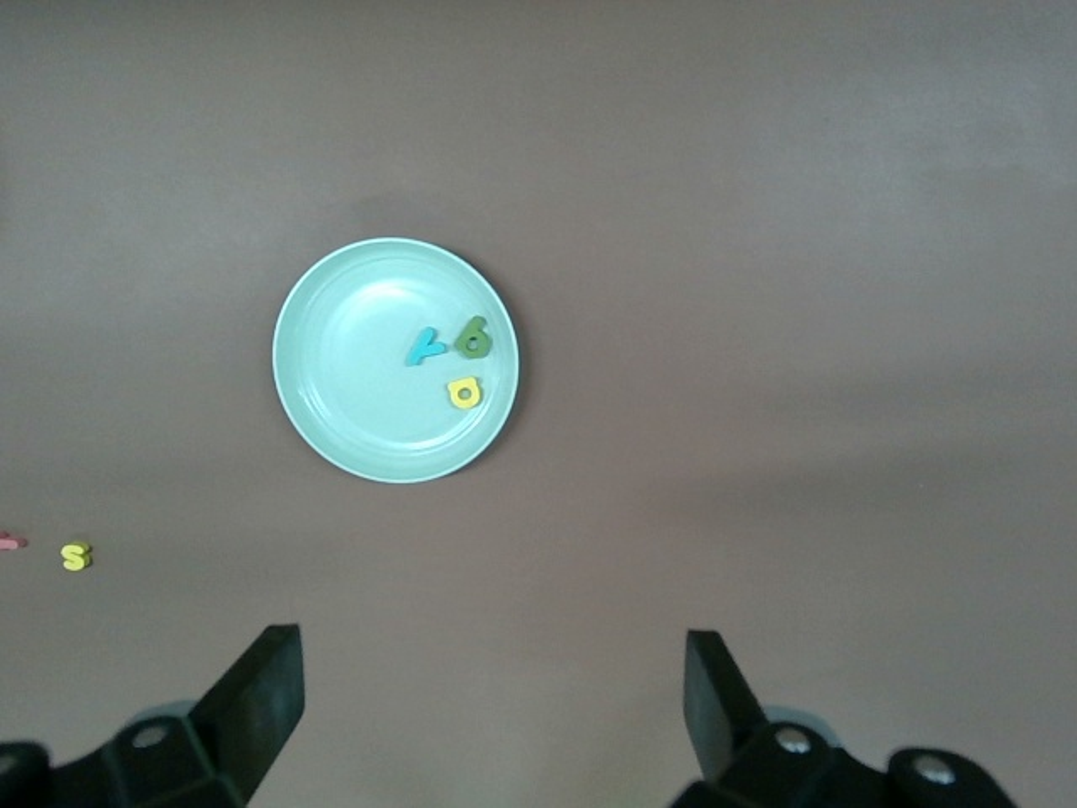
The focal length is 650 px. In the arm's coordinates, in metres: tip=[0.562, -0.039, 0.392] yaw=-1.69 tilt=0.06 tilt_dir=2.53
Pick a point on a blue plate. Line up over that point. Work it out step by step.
Blue plate: at (394, 340)
Spot straight below the gripper: (537, 400)
Gap right in the image ≈ -0.117 m
Gap up in the image ≈ 0.051 m
Image right, in the arm's axes = (cos(yaw), sin(yaw)) = (cos(-1.69), sin(-1.69)) = (-0.119, -0.993)
Image up, in the arm's axes = (-sin(yaw), cos(yaw)) = (0.993, -0.119)
Move = gap right * image right + gap up * image up = -0.117 * (-0.119, -0.993) + 0.051 * (0.993, -0.119) = (0.065, 0.110) m
New position = tip + move = (0.562, -0.039) + (0.065, 0.110) = (0.627, 0.071) m
Distance to move = sqrt(0.065^2 + 0.110^2) = 0.128 m
Already lined up (within 0.02 m)? 0.128 >= 0.02, so no
